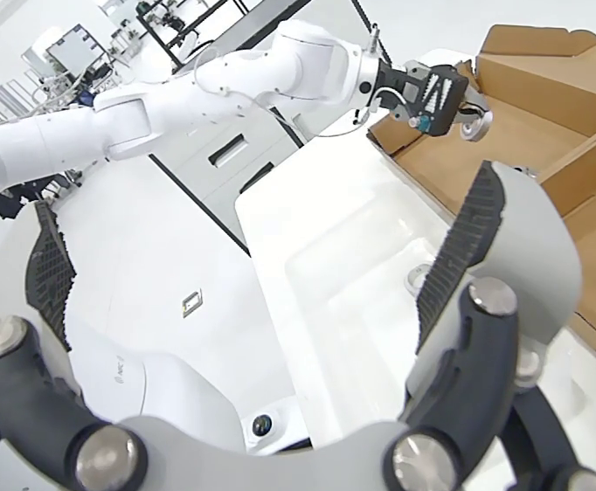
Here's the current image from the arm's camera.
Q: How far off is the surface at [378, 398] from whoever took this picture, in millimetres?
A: 505
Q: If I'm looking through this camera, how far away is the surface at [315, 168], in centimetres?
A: 88.4
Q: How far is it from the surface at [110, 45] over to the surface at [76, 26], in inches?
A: 18.6
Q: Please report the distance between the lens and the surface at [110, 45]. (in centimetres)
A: 518.1
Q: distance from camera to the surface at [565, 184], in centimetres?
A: 48.3
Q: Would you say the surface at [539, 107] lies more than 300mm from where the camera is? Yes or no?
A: Yes.
